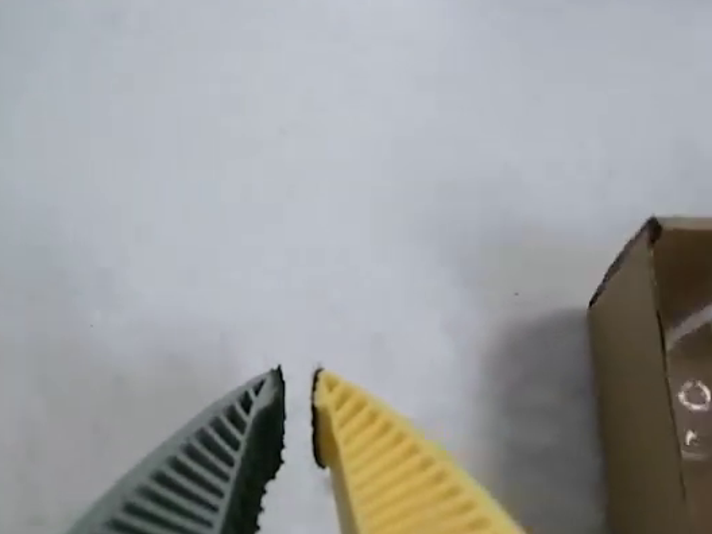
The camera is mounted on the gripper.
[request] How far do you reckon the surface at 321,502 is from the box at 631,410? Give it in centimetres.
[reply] Around 9.0 centimeters.
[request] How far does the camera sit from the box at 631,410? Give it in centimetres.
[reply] Around 16.6 centimeters.
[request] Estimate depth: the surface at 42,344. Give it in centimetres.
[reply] Around 20.4 centimeters.
